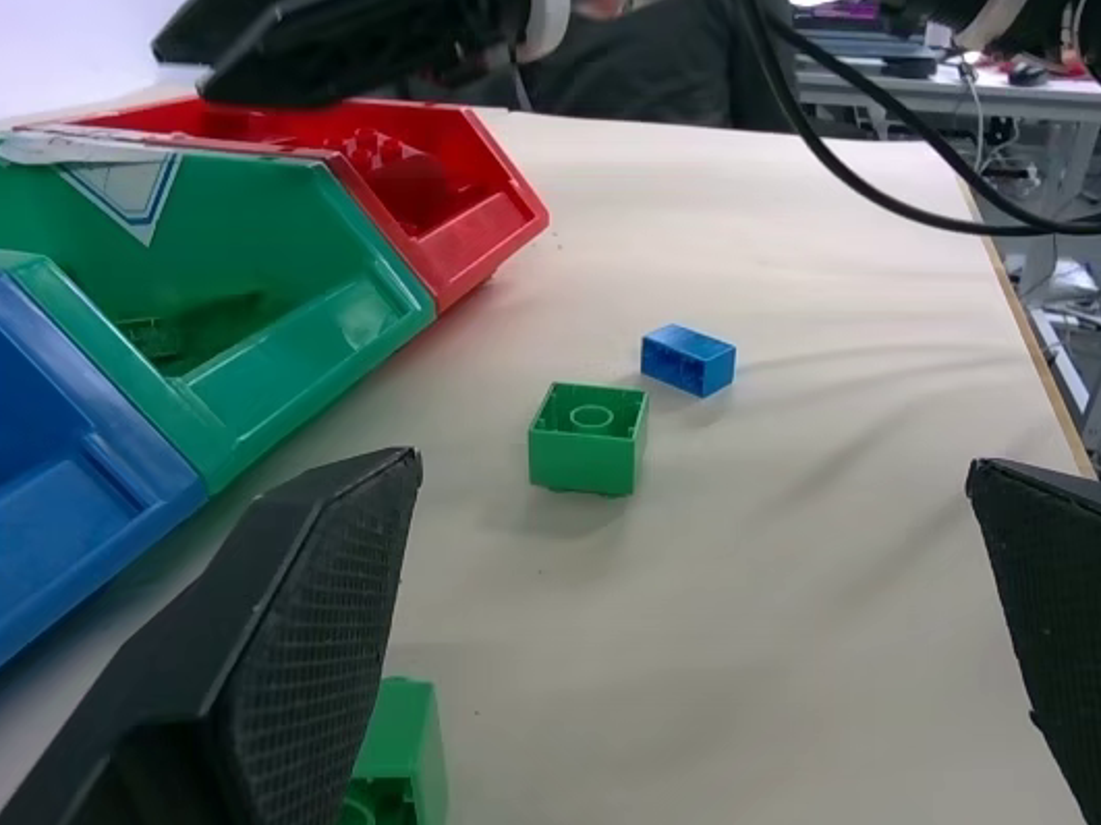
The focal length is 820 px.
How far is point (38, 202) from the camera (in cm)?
30.1
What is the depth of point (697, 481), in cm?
26.1
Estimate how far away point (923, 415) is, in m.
0.30
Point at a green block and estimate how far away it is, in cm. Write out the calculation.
Pixel: (587, 432)
Edge pixels: (529, 433), (642, 444)
Size in pixels = sqrt((642 - 529)^2 + (444 - 433)^2) = 114 px
True size ≈ 3.4 cm
Distance from the camera = focal length * true size / size in pixels = 820 * 3.4 / 114 = 24.5 cm
